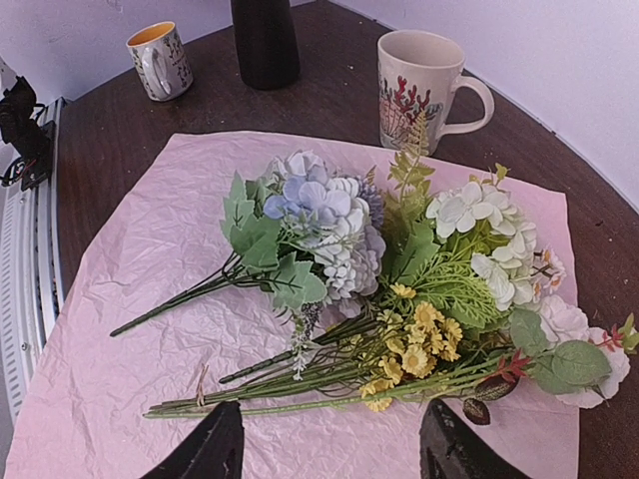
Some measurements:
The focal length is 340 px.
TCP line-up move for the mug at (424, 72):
9.2 cm right / 11.5 cm up
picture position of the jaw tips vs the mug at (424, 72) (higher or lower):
lower
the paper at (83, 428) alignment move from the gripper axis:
24.0 cm left / 18.1 cm down
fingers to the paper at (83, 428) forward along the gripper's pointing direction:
7.9 cm
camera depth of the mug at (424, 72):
28.6 cm
